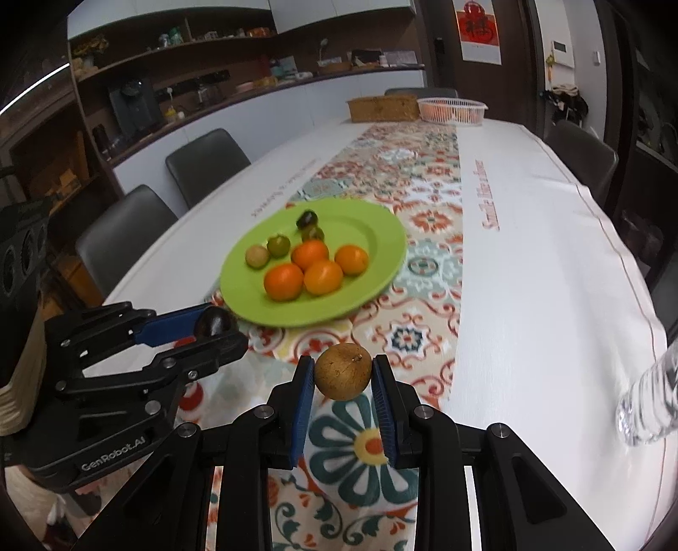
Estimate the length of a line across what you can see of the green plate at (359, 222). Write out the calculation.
Actual span ≈ 21.4 cm
Edges: (222, 296), (403, 228)
Apparent span = √((403 - 222)² + (296 - 228)²) = 193 px
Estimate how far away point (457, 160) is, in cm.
46.4
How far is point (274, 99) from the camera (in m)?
1.30
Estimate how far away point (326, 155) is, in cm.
59.9
